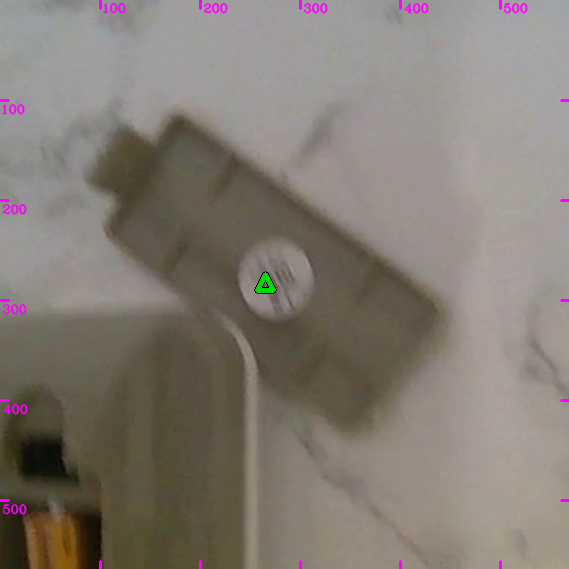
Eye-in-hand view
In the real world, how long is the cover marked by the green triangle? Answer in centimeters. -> ~6 cm
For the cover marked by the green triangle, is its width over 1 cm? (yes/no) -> yes
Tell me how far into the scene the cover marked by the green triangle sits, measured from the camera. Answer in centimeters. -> ~11 cm
